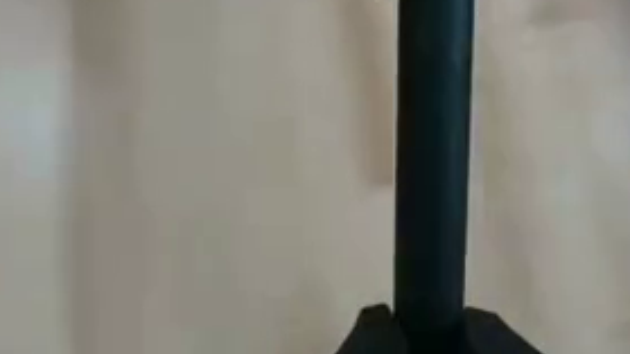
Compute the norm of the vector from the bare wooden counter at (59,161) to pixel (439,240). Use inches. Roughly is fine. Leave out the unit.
12
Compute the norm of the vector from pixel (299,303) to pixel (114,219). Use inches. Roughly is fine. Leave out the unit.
4
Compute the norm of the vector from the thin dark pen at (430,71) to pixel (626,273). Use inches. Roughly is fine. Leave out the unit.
12
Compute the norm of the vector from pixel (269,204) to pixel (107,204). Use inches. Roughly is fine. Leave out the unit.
3
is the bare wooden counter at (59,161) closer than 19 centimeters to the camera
no
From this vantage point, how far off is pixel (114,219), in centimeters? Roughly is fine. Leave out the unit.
34
